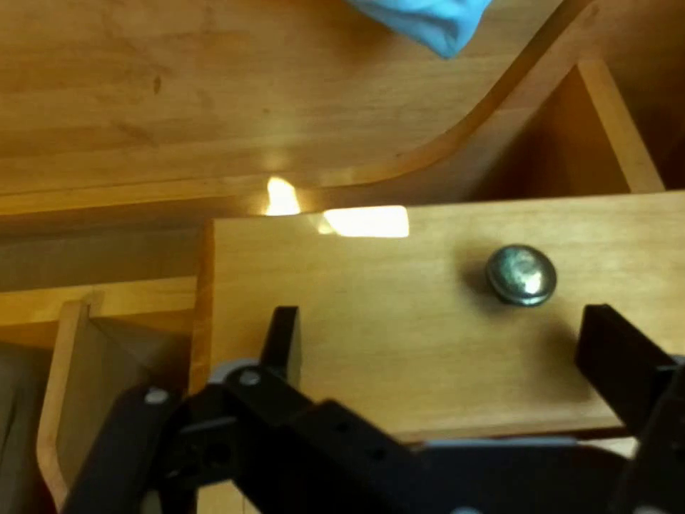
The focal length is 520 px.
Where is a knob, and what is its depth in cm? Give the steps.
Position in the image: (520, 275)
Edges: (485, 275), (556, 275)
Span in the image = 556 − 485 = 71 px
Physical span ≈ 2.2 cm
Distance = focal length × physical span ÷ span in the image = 520 × 2.2 ÷ 71 = 16.1 cm
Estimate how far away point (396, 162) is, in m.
0.41
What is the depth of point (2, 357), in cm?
27.5
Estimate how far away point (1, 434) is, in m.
0.28
